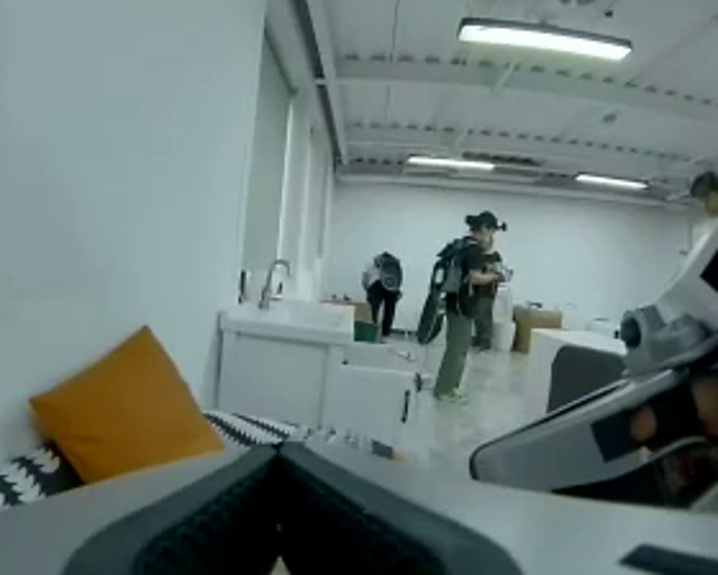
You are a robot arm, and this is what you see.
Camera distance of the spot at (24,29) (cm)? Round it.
37 centimeters
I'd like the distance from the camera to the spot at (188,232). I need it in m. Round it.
1.07 meters
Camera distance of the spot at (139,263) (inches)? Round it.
32 inches
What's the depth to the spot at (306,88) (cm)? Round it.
311 centimeters
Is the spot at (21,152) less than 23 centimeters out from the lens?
no
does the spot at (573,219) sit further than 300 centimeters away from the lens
yes
